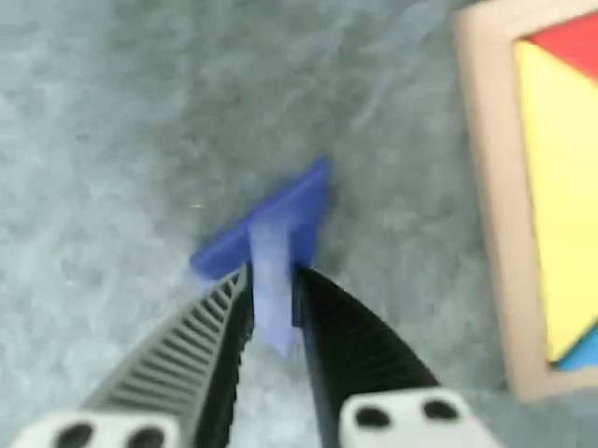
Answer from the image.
> Measured from the camera, is the wooden tray near <486, 187> farther than the spot at pixel <467, 383>? (yes/no)
No
> the spot at pixel <552, 325> further than 20 cm from cam
(yes/no)
No
> In terms of depth, which comes first from the camera: the spot at pixel <222, 333> or the spot at pixel <166, 292>? Answer in a sentence.
From the camera's viewpoint, the closer of the spot at pixel <222, 333> and the spot at pixel <166, 292> is the spot at pixel <222, 333>.
